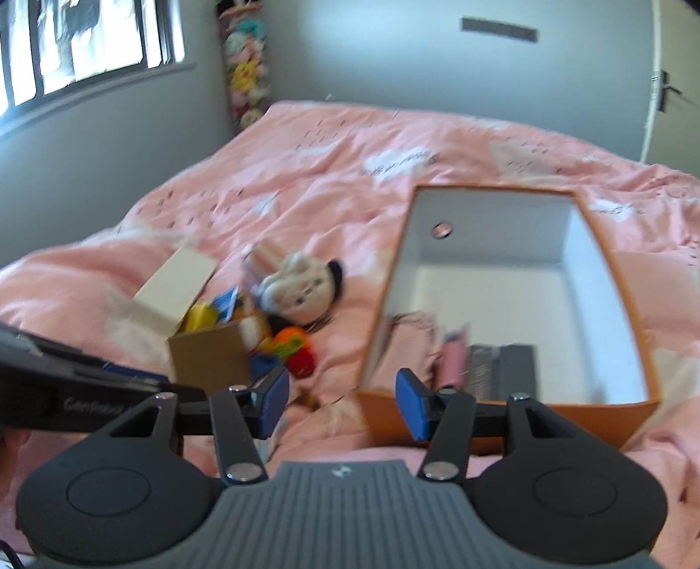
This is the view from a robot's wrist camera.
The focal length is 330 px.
<question>For this image, determine the depth of the orange box seen at (626, 307). No need to be exact.</question>
<answer>about 21 cm</answer>
<question>For this image, determine the depth of pixel (509, 427). No need to be exact.</question>
<answer>about 7 cm</answer>
<question>For this image, determine the depth of the pink duvet seen at (439, 142). No need to be exact.</question>
<answer>about 67 cm</answer>
<question>For this image, determine the depth of pixel (290, 68). No need to be exact.</question>
<answer>about 179 cm</answer>
<question>For this image, determine the depth of pixel (77, 326). No need to be exact.</question>
<answer>about 20 cm</answer>
<question>For this image, determine the depth of pixel (280, 32). No need to be exact.</question>
<answer>about 164 cm</answer>
<question>Find the real distance, not the image one, between the orange box seen at (626, 307) and the pink duvet seen at (439, 142). No need to be exact.</question>
<answer>about 56 cm</answer>
